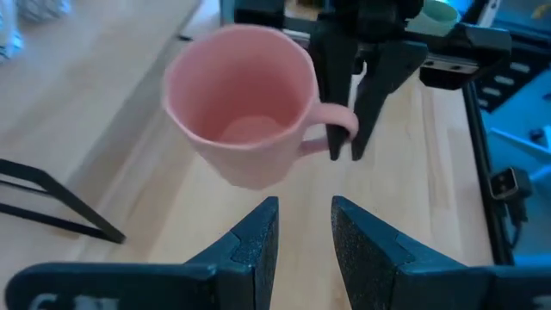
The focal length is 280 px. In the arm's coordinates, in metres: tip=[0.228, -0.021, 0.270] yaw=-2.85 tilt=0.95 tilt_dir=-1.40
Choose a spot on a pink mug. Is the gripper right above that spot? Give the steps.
Pink mug: at (244, 106)
Where the gripper would land: (252, 300)
Error right in the image ≈ -0.027 m
Error up in the image ≈ 0.097 m
Image right, in the arm's axes = (cos(yaw), sin(yaw)) = (cos(-2.85), sin(-2.85)) = (-0.958, -0.287)
Image up, in the arm's axes = (-sin(yaw), cos(yaw)) = (0.287, -0.958)
Move = error right * image right + error up * image up = -0.027 * (-0.958, -0.287) + 0.097 * (0.287, -0.958) = (0.054, -0.085) m
Target = tip + move = (0.228, -0.021) + (0.054, -0.085) = (0.282, -0.106) m
Length of the move = sqrt(0.054^2 + (-0.085)^2) = 0.101 m
Lined up (within 0.02 m)? 0.101 >= 0.02, so no
